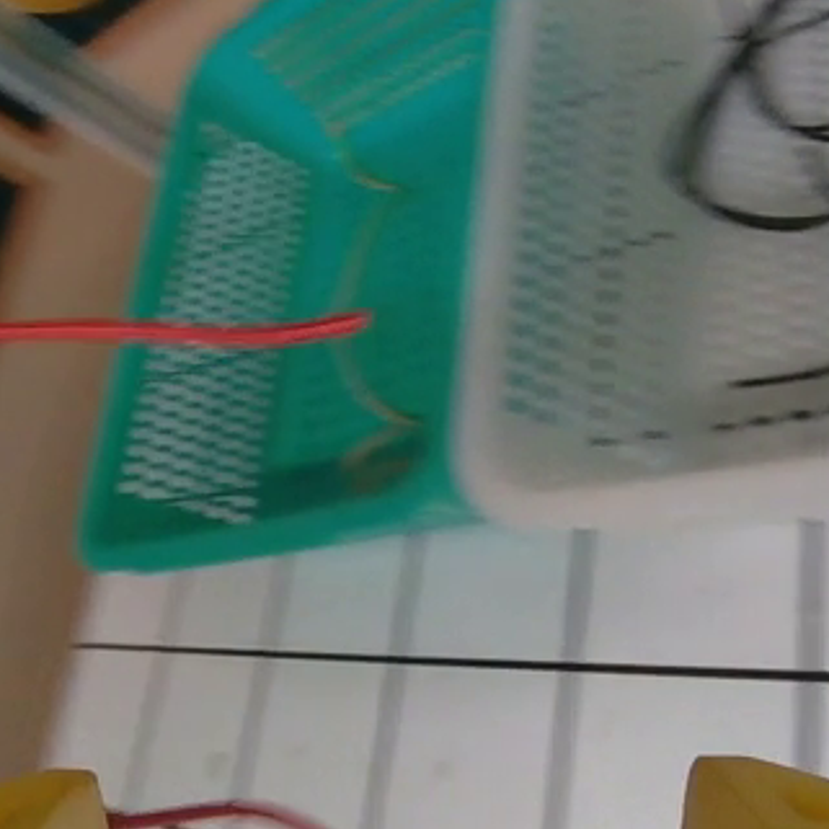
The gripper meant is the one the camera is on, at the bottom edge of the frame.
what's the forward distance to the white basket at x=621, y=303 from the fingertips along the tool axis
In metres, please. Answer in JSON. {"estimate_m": 0.335}
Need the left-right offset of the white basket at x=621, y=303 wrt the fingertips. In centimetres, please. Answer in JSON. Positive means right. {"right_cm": 10.2}
